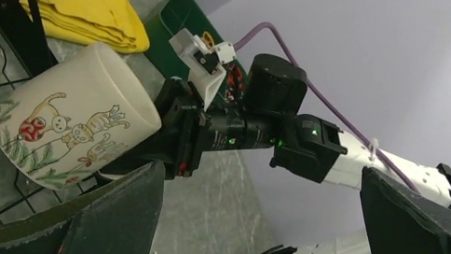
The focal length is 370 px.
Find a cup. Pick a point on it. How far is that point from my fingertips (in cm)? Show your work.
Where the fingertips would meet: at (261, 172), depth ≈ 14.9 cm
Cup: at (67, 122), depth ≈ 30.9 cm
Forward = object depth − fingertip depth = 30.9 − 14.9 = 16.0 cm
Right of the fingertips ≈ -17.3 cm
Down from the fingertips ≈ -2.3 cm
Straight-line distance = √(forward² + right² + down²) = √(16.0² + (-17.3)² + (-2.3)²) = 23.7 cm
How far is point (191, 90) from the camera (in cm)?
40.4
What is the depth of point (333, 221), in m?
0.92
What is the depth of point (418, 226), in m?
0.09
